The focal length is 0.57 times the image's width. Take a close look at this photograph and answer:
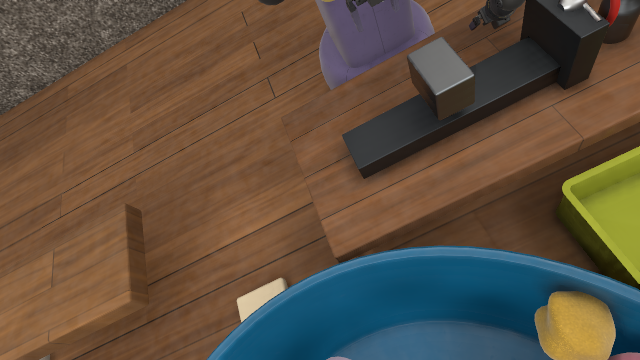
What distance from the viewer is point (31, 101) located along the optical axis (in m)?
2.40

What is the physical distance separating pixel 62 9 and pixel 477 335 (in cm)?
255.4

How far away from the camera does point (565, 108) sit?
0.87 meters

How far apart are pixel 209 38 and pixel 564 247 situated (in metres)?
1.87

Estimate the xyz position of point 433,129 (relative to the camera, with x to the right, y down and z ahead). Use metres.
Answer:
(0.274, -0.122, 0.900)

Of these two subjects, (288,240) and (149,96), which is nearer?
(288,240)

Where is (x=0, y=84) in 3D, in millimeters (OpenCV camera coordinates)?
(-1972, -589, 2301)

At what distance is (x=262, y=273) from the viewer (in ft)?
4.25

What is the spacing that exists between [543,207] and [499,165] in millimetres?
328

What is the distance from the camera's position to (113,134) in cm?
194.1

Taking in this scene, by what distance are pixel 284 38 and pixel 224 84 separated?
365 mm

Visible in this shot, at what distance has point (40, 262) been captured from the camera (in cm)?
126.8

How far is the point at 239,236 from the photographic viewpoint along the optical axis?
1396 millimetres

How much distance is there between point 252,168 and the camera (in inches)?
59.69

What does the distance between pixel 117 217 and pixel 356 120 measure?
84.4 cm

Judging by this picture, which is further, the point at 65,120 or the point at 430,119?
the point at 65,120

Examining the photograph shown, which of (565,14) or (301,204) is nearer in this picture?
(565,14)

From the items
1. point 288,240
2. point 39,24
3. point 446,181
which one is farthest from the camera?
point 39,24

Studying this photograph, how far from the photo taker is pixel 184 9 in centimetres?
223.1

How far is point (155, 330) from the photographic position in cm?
134.7

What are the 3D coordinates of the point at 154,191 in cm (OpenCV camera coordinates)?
(-73.4, 5.1, 165.5)

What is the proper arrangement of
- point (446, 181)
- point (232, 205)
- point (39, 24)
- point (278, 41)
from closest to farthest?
1. point (446, 181)
2. point (232, 205)
3. point (278, 41)
4. point (39, 24)

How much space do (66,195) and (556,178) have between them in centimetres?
210.3
